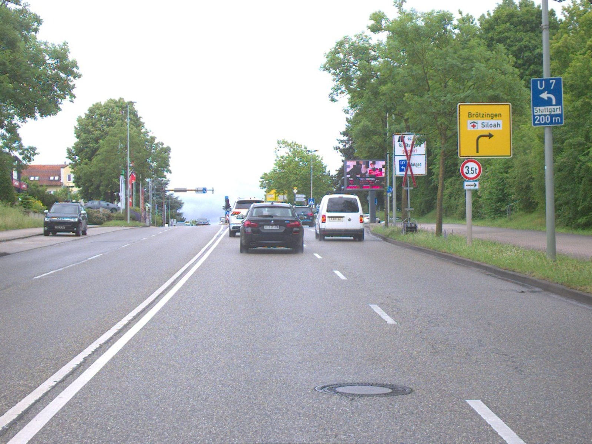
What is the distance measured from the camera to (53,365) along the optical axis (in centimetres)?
1167

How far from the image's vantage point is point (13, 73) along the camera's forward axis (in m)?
33.1

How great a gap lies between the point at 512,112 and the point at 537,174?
3059 cm

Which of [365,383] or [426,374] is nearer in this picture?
[365,383]

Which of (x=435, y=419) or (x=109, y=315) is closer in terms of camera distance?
(x=435, y=419)

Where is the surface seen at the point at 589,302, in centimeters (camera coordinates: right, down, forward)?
(444, 121, 1915)

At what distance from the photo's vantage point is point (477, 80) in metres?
39.9

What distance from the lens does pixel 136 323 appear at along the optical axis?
15518 millimetres

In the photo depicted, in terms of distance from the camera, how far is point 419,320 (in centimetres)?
1596

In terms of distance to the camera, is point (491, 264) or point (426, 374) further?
point (491, 264)

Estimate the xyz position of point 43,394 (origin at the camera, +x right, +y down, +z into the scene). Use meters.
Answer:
(-1.96, 1.33, 9.84)

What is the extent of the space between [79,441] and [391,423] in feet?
7.05

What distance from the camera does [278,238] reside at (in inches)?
1401

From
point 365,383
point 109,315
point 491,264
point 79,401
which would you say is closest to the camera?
point 79,401

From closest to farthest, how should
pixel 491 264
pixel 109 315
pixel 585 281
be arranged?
pixel 109 315, pixel 585 281, pixel 491 264

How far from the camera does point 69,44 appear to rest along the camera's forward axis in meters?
39.1

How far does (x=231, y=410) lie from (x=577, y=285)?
42.2 ft

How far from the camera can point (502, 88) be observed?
3891 cm

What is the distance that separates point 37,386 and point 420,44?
102ft

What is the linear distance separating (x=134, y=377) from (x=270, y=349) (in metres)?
2.47

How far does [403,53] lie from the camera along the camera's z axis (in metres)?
40.6

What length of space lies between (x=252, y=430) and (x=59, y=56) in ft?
105

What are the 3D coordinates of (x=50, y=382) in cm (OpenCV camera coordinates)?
(-204, 132, 1052)
